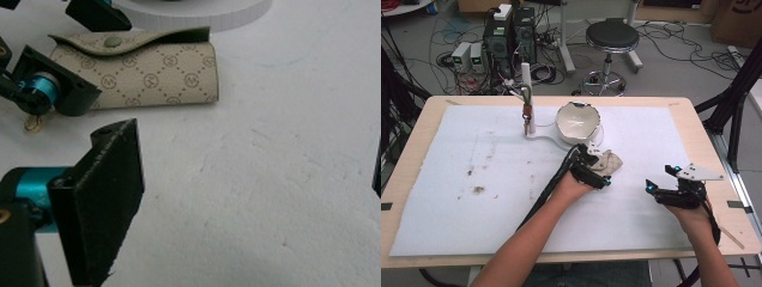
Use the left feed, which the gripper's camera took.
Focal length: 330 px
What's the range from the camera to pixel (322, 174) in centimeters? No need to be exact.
about 17 cm
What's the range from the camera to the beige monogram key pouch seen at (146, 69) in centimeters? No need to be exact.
about 20 cm
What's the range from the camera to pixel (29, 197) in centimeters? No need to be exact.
about 8 cm
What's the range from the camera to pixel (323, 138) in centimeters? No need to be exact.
about 19 cm
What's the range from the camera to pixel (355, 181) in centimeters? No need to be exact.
about 17 cm
